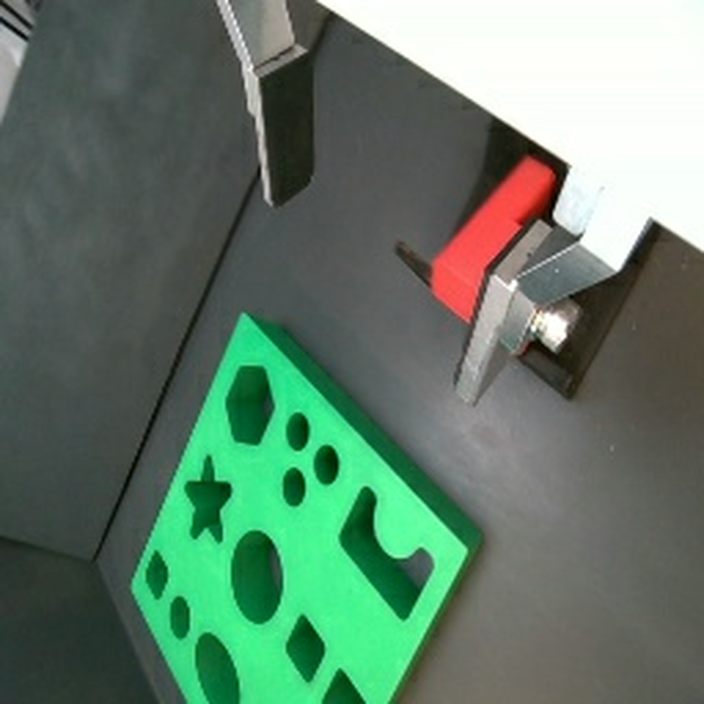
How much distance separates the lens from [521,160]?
0.980 feet

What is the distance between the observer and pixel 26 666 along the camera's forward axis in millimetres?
412

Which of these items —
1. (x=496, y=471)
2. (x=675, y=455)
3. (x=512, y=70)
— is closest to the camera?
(x=512, y=70)

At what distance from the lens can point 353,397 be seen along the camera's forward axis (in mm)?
367

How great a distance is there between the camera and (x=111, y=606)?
0.482 meters

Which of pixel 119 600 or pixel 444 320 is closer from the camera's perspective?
pixel 444 320

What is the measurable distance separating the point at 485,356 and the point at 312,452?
218 mm

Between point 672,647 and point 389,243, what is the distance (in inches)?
10.87

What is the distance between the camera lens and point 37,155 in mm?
394

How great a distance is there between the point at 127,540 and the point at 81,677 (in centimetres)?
10.5

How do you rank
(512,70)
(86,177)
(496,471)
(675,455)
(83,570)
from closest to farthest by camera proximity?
1. (512,70)
2. (675,455)
3. (496,471)
4. (86,177)
5. (83,570)

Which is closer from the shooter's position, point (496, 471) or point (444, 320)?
point (496, 471)

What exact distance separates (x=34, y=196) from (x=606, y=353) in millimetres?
492

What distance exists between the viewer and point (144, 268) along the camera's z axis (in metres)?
0.438

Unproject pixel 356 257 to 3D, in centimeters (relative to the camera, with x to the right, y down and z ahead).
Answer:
(1.1, -6.5, 37.9)

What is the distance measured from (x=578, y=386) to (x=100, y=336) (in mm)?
441

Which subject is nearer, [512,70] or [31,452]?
[512,70]

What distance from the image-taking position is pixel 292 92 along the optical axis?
0.154 m

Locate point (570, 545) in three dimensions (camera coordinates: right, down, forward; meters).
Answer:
(0.148, 0.094, 0.279)

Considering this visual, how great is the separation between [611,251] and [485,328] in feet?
0.117

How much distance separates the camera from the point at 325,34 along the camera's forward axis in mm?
420

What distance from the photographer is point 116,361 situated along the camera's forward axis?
455 mm

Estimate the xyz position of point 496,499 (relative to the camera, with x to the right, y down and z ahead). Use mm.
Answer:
(108, 77, 304)
